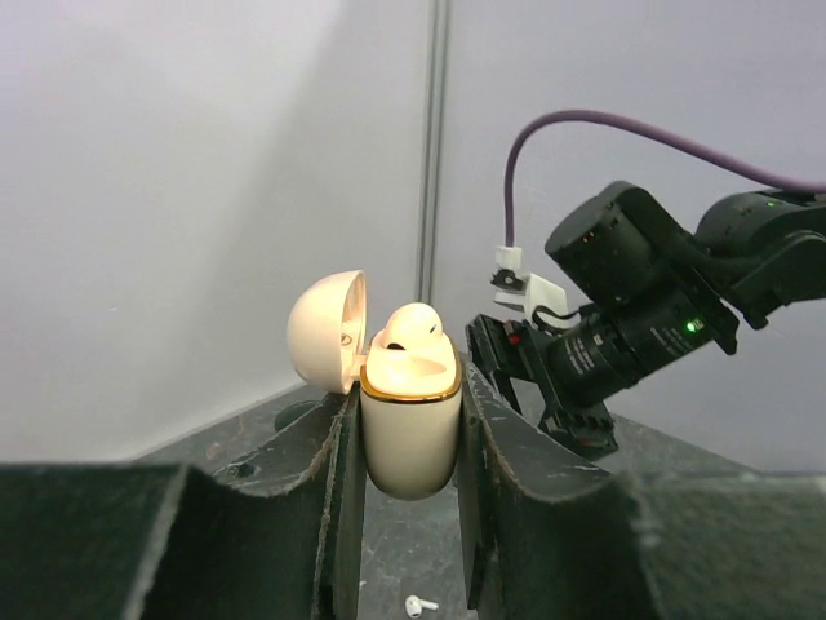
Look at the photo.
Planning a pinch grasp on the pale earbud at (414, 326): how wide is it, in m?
0.014 m

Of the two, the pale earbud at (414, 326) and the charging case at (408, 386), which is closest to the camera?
the charging case

